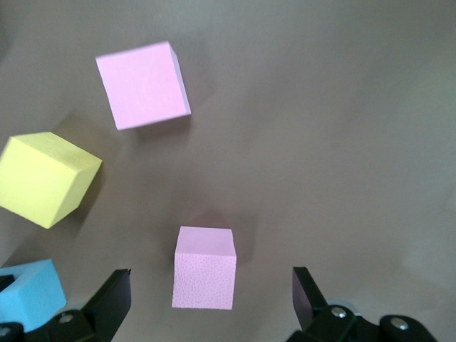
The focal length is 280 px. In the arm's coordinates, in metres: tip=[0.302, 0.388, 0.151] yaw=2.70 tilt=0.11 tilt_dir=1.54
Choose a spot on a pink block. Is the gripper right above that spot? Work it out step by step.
Pink block: pixel (141, 78)
Going straight down, the gripper lands at: (213, 196)
Offset right in the image ~ -0.056 m
Offset up in the image ~ 0.122 m
Image right, in the arm's axes = (cos(yaw), sin(yaw)) = (cos(2.70), sin(2.70)) = (-0.904, 0.427)
Image up, in the arm's axes = (-sin(yaw), cos(yaw)) = (-0.427, -0.904)
Move = offset right * image right + offset up * image up = -0.056 * (-0.904, 0.427) + 0.122 * (-0.427, -0.904) = (-0.001, -0.134) m
Target = tip + move = (0.302, 0.388) + (-0.001, -0.134) = (0.301, 0.254) m
Distance to move = sqrt((-0.001)**2 + (-0.134)**2) = 0.134 m
Lined up (within 0.02 m)? 0.134 >= 0.02, so no
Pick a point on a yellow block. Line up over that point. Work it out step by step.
Yellow block: pixel (48, 174)
Going straight down, the gripper lands at: (213, 196)
Offset right in the image ~ -0.139 m
Offset up in the image ~ 0.044 m
Image right, in the arm's axes = (cos(yaw), sin(yaw)) = (cos(2.70), sin(2.70)) = (-0.904, 0.427)
Image up, in the arm's axes = (-sin(yaw), cos(yaw)) = (-0.427, -0.904)
Move = offset right * image right + offset up * image up = -0.139 * (-0.904, 0.427) + 0.044 * (-0.427, -0.904) = (0.107, -0.099) m
Target = tip + move = (0.302, 0.388) + (0.107, -0.099) = (0.409, 0.289) m
Distance to move = sqrt(0.107**2 + (-0.099)**2) = 0.146 m
Lined up already (within 0.02 m)? 0.146 >= 0.02, so no
